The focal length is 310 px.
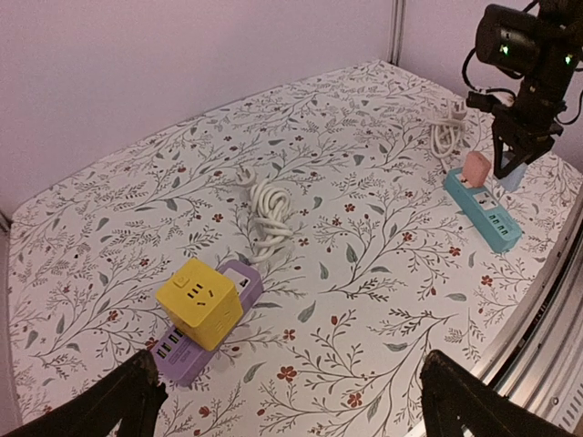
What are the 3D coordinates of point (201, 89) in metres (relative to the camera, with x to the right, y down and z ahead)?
(-0.196, -0.280, 0.644)

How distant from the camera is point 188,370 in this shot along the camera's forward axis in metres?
0.278

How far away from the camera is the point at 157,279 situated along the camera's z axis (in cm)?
38.6

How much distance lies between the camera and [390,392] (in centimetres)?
27.7

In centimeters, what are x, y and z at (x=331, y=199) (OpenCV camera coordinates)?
(6.5, -2.1, 47.1)

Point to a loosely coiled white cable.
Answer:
[269,205]

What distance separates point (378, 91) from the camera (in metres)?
0.724

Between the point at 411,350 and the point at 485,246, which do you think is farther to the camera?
the point at 485,246

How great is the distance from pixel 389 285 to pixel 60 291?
470 millimetres

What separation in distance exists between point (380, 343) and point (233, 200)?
11.77 inches

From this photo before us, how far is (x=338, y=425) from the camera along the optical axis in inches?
10.20

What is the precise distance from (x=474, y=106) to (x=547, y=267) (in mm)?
270

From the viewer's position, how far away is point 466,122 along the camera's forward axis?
2.046 ft

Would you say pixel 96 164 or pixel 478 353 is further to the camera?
pixel 96 164

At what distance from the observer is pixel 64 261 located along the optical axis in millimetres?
409

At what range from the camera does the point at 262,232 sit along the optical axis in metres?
0.435

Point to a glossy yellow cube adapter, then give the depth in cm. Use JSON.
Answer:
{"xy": [201, 301], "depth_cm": 26.6}

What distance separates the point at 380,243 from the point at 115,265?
15.00 inches

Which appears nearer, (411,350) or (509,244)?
(411,350)
